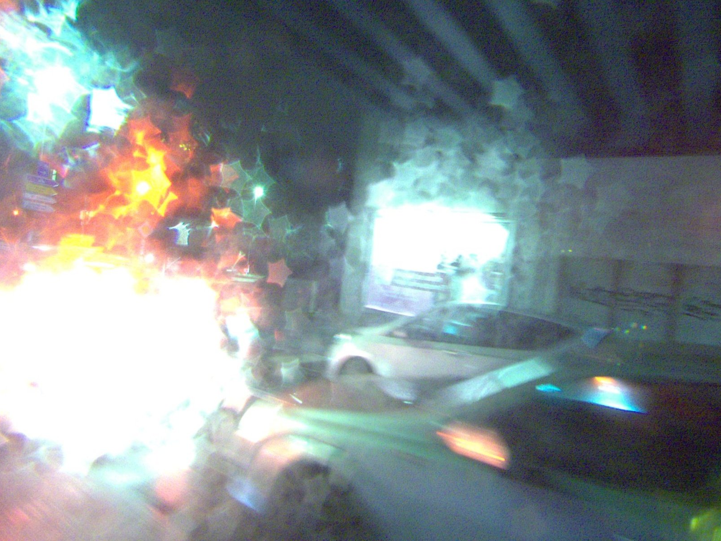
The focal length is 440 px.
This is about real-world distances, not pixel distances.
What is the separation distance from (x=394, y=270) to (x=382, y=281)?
0.48 meters

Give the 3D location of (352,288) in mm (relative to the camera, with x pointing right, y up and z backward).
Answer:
(-256, -499, -12930)

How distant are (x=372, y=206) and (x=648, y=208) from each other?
6.55 m

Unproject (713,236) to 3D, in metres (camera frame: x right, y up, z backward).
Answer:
(6.96, 0.65, -9.02)

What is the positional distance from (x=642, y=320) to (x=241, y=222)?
2604 inches

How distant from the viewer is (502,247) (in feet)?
35.6

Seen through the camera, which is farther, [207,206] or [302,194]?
[207,206]

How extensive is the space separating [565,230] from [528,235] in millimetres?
805

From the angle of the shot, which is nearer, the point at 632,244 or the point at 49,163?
the point at 632,244

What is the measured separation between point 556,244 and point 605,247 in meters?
0.98

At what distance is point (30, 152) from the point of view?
84.4 ft

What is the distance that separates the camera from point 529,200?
10738 mm

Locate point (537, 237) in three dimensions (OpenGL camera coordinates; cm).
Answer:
(415, 73, -1057)

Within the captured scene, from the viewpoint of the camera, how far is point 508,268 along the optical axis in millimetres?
10675

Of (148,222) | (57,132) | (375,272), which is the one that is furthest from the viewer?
(57,132)

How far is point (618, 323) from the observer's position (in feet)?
31.7

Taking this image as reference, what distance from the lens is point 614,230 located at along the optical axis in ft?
32.3

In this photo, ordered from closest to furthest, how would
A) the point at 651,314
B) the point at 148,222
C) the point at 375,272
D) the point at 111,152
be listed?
the point at 651,314, the point at 375,272, the point at 148,222, the point at 111,152

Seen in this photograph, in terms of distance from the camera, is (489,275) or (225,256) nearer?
(489,275)

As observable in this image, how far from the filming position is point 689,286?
360 inches

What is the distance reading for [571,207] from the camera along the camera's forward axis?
10291 mm

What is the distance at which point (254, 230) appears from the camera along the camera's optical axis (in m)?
72.6

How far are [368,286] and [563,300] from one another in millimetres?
4926
